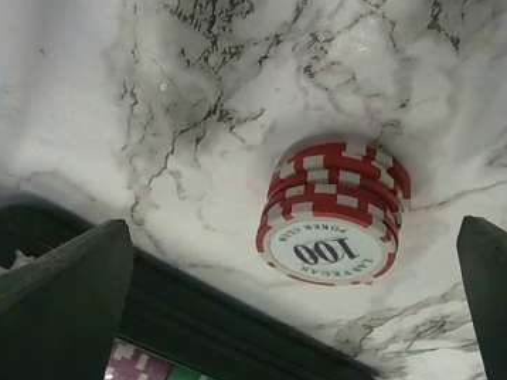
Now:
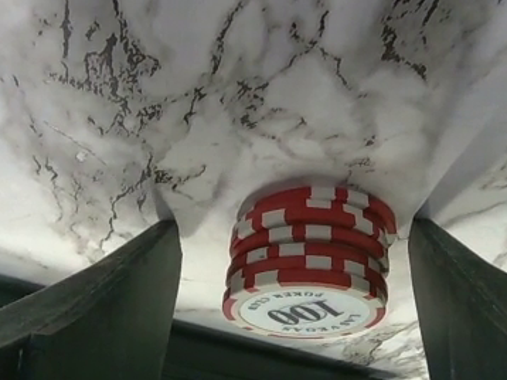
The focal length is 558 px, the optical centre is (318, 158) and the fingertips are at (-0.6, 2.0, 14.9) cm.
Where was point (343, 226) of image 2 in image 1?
[370, 176]
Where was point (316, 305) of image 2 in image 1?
[337, 243]
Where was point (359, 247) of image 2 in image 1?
[381, 196]
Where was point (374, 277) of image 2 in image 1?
[390, 224]
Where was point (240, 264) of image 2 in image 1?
[278, 198]
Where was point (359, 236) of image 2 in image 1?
[382, 187]
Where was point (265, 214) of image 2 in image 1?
[306, 158]
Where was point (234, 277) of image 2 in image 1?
[272, 209]
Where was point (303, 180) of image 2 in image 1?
[341, 137]
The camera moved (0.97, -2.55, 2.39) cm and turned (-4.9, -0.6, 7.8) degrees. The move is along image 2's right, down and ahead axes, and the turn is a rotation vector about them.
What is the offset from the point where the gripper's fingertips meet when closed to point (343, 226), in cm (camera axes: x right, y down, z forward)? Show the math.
In image 1: (370, 176)
Lens distortion: small
With the camera's turn undone = (370, 176) rotated by (4.9, 0.6, -7.8) degrees = (375, 121)
Shift in y = 121 - 226 = -105 px
Pixels from centre = 121 - 158 = -37 px
Depth = (focal length * move down - pixels from centre * move ahead) / shift = (558 * (-2.55) - (-37) * 2.39) / (-105) = (-1422.9 - (-88.43)) / (-105) = -1334.47 / (-105) = 12.7 cm
Right of the camera = (x - centre x) * depth / focal length = (343 - 318) * 12.7 / 558 = 0.6 cm
Down from the camera = (y - centre y) * depth / focal length = (226 - 158) * 12.7 / 558 = 1.5 cm
Offset = (right, down, depth) - fingertips = (0.6, 1.5, 12.7) - (-0.6, 2.0, 14.9) = (1.2, -0.5, -2.2) cm
If I closed now, would that point be between the fingertips? no
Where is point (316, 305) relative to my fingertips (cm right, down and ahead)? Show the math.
In image 1: (337, 243)
Lens distortion: small
With the camera's turn undone = (337, 243) rotated by (4.9, 0.6, -7.8) degrees = (351, 191)
Shift in y = 191 - 305 = -114 px
Pixels from centre = 191 - 158 = 33 px
Depth = (focal length * move down - pixels from centre * move ahead) / shift = (558 * (-2.55) - 33 * 2.39) / (-114) = (-1422.9 - 78.87) / (-114) = -1501.77 / (-114) = 13.2 cm
Right of the camera = (x - centre x) * depth / focal length = (316 - 318) * 13.2 / 558 = 0.0 cm
Down from the camera = (y - centre y) * depth / focal length = (305 - 158) * 13.2 / 558 = 3.5 cm
Offset = (right, down, depth) - fingertips = (0.0, 3.5, 13.2) - (-0.6, 2.0, 14.9) = (0.6, 1.5, -1.7) cm
If I closed now, would that point be between the fingertips? yes
